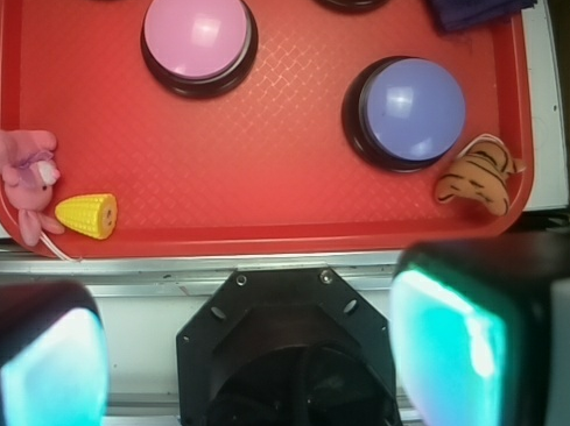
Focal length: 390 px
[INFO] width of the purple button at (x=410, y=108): 8 cm
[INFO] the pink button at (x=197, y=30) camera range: 26 cm
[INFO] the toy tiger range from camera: 27 cm
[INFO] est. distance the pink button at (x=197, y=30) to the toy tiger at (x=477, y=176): 22 cm
